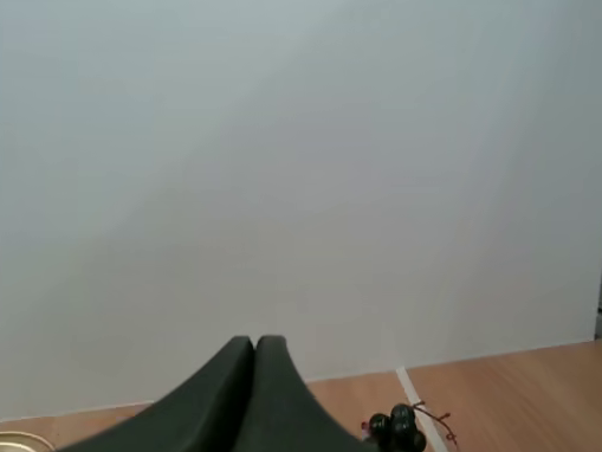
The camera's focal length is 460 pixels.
Who's closer to the camera, the grapes at pixel (406, 433) or point (576, 51)?
The grapes at pixel (406, 433)

In this photo, does point (225, 256) lie less than 29 centimetres from the point the shot was taken from? (yes/no)
No

Is point (360, 147) nearer than 100 centimetres to the camera or not? (yes/no)
Yes

Can you tell how far point (453, 305) is from the camera? A rough figure will do.
54 centimetres

